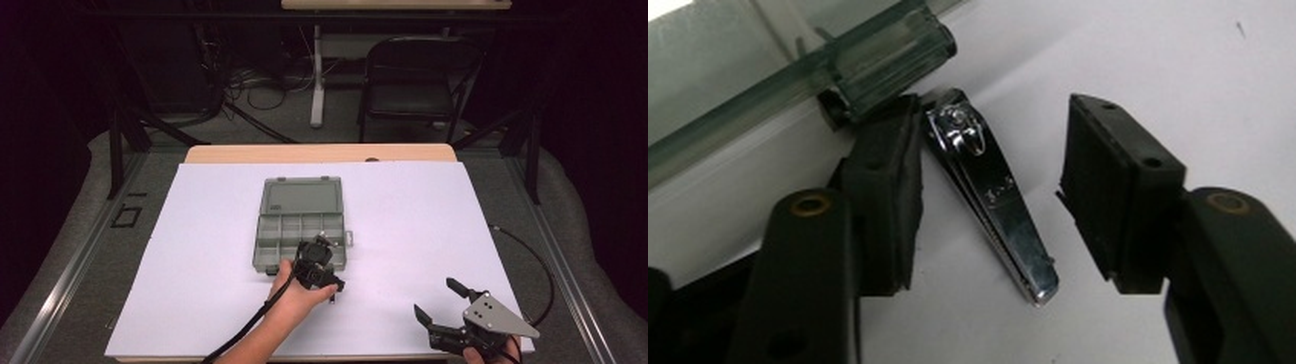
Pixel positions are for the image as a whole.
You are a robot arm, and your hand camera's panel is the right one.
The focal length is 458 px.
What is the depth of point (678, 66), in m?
0.096
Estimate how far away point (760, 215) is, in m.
0.099
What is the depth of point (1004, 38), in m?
0.118
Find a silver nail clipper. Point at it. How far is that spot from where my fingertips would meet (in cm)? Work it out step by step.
Where the fingertips would meet: pixel (1006, 143), depth: about 11.2 cm
Silver nail clipper: pixel (998, 207), depth: about 10.9 cm
Forward = object depth - fingertip depth = 10.9 - 11.2 = -0.3 cm
Right of the fingertips: about -0.2 cm
Down from the fingertips: about 1.5 cm
Distance = sqrt(forward^2 + right^2 + down^2) = sqrt((-0.3)^2 + (-0.2)^2 + 1.5^2) = 1.5 cm
